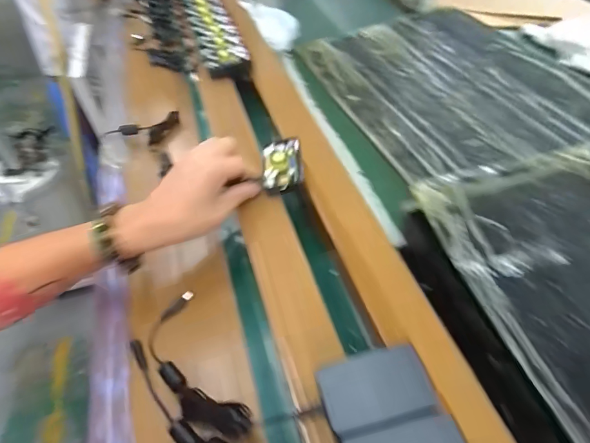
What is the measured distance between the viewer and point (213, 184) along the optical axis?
33.6 centimetres

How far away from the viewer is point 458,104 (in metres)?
0.586

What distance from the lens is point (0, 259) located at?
308 mm

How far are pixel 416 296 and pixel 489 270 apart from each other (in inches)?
3.16

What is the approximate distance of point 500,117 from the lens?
22.01 inches

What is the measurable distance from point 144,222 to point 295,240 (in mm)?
139

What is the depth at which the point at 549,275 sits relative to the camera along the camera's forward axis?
0.969 feet

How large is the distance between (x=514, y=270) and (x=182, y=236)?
27.5 centimetres

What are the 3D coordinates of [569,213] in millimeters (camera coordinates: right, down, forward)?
(235, -7, 336)

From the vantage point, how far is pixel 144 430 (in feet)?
1.000

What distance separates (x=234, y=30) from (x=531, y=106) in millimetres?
475

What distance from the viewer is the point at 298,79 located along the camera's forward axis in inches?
25.34

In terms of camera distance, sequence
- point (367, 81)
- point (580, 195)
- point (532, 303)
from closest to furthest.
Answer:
1. point (532, 303)
2. point (580, 195)
3. point (367, 81)

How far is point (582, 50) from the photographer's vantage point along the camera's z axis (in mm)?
647

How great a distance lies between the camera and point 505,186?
1.165 ft

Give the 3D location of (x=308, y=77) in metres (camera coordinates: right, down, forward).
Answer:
(0.022, -0.253, 0.648)

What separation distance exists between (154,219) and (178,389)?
0.147 metres

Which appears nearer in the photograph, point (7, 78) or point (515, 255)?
point (515, 255)

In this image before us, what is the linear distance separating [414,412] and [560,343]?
4.62 inches

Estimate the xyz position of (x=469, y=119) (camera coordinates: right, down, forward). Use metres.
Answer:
(0.256, -0.151, 0.564)

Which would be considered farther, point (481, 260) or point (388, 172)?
point (388, 172)

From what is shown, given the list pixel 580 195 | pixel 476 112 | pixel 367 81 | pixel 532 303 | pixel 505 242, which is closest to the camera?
pixel 532 303
